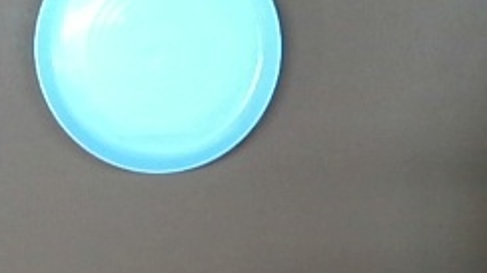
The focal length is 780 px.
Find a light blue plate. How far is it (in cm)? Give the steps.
Pixel: (156, 36)
Opposite edges: (36, 47), (280, 47)
Span in the image = 280 − 36 = 244 px
Actual span ≈ 18.4 cm
Depth = focal length × actual span / span in the image = 780 × 18.4 / 244 = 58.8 cm
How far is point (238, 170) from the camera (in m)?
0.612
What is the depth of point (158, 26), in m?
0.585
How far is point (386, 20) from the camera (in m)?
0.584
